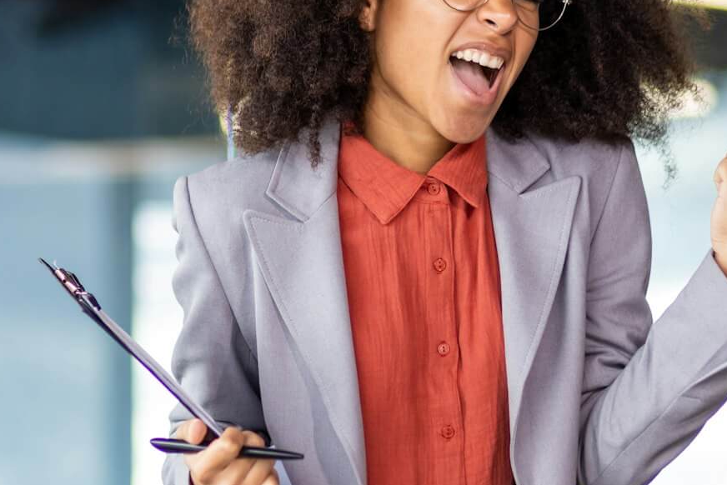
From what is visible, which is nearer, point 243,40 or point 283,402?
point 283,402

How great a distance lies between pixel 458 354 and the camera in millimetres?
1693

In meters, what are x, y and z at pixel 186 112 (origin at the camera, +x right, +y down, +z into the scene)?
(-0.46, -0.33, 4.56)

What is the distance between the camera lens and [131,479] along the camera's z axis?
4.41 m

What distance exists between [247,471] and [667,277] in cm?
303

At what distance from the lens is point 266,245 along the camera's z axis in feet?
5.54

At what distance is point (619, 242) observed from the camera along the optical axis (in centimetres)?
179

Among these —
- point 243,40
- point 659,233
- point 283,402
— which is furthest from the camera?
point 659,233

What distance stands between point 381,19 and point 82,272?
2.72m

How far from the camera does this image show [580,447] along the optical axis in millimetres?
1720

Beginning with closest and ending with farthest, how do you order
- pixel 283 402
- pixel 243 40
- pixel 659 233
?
pixel 283 402 < pixel 243 40 < pixel 659 233

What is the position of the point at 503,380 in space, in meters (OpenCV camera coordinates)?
(0.13, 0.13, 1.69)

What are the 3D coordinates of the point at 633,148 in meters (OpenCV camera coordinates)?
(0.28, -0.10, 1.89)

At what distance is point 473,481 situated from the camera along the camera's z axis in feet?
5.42

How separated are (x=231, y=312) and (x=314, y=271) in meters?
0.11

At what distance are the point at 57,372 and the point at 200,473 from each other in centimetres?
303

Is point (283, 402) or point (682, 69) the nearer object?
point (283, 402)

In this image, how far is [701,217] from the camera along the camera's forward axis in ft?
14.5

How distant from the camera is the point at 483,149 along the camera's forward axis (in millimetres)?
1818

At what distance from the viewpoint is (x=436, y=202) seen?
5.73ft

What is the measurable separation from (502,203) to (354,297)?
0.56 ft

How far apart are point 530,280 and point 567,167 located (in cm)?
17

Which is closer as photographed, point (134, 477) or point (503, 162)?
point (503, 162)
